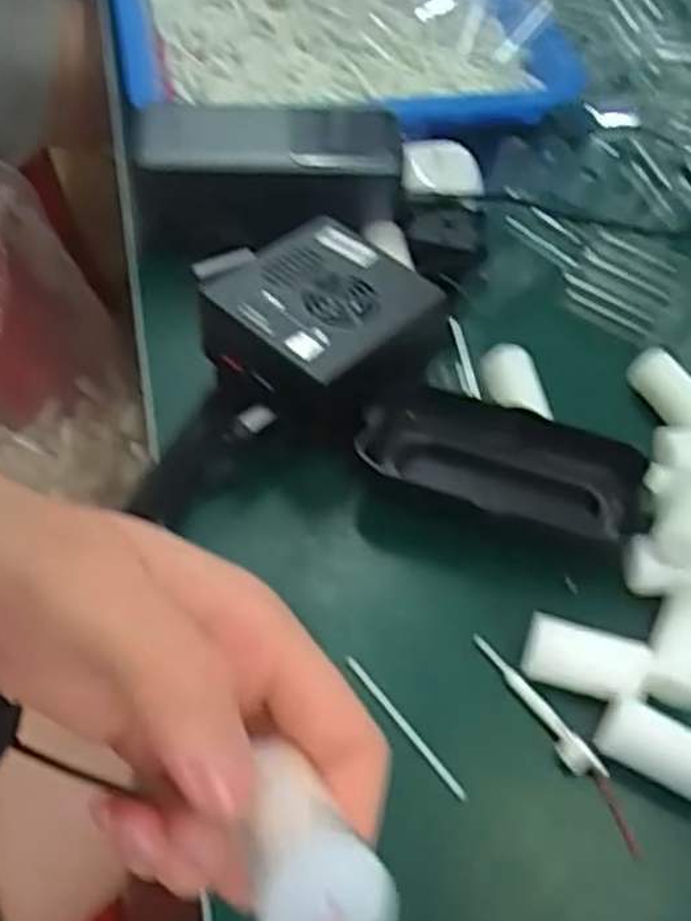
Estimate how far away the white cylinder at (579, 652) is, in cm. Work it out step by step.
Endpoints: (525, 643), (648, 680)
True size ≈ 4.6 cm
Apparent size = sqrt((648 - 525)^2 + (680 - 643)^2) = 128 px
Focal length ≈ 870 px
Distance = focal length * true size / apparent size = 870 * 4.6 / 128 = 31.3 cm
